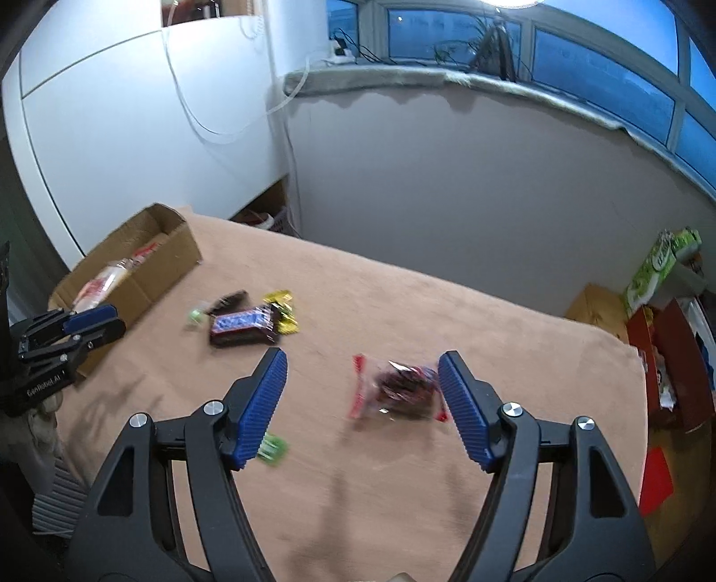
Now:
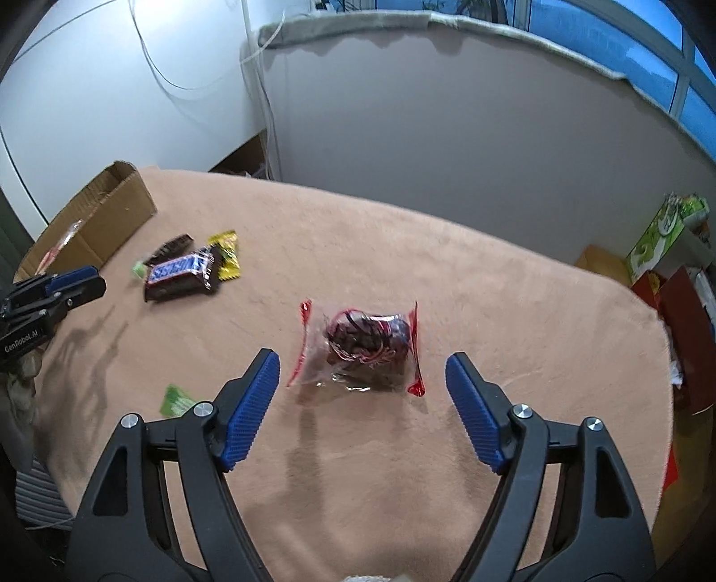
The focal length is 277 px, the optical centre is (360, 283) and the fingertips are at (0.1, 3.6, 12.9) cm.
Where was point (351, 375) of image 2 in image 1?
[394, 409]
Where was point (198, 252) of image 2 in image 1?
[260, 309]
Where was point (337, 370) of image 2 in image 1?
[384, 405]
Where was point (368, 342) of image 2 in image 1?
[410, 386]
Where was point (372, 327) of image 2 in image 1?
[412, 374]
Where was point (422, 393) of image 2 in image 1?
[445, 420]
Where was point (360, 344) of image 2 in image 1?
[404, 387]
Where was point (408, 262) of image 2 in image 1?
[433, 322]
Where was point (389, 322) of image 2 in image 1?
[422, 370]
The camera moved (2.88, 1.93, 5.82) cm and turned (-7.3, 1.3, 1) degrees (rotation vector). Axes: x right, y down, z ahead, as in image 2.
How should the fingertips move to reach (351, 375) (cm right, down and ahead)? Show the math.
In image 1: (394, 409)
Lens distortion: too large to triangulate
Depth ≈ 14.4 cm
Right of the camera ≈ -0.5 cm
Down from the camera ≈ 5.0 cm
Offset = (right, down, depth) - fingertips = (-0.5, 5.0, 14.4) - (0.1, 3.6, 12.9) = (-0.6, 1.4, 1.5) cm
Is that point where the fingertips would close? maybe
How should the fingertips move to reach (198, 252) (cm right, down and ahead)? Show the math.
In image 1: (260, 309)
Lens distortion: too large to triangulate
Depth ≈ 19.7 cm
Right of the camera ≈ -13.2 cm
Down from the camera ≈ -2.5 cm
Offset = (right, down, depth) - fingertips = (-13.2, -2.5, 19.7) - (0.1, 3.6, 12.9) = (-13.3, -6.1, 6.8) cm
Is that point where the fingertips would close? no
